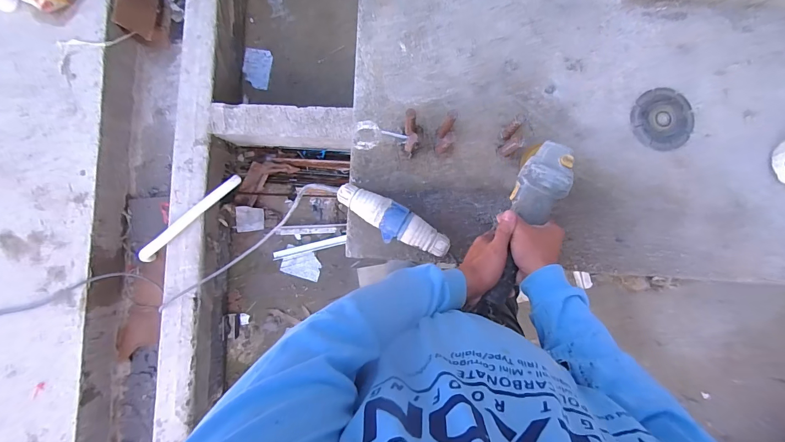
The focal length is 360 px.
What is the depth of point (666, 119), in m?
0.61
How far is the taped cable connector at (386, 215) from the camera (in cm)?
59.9
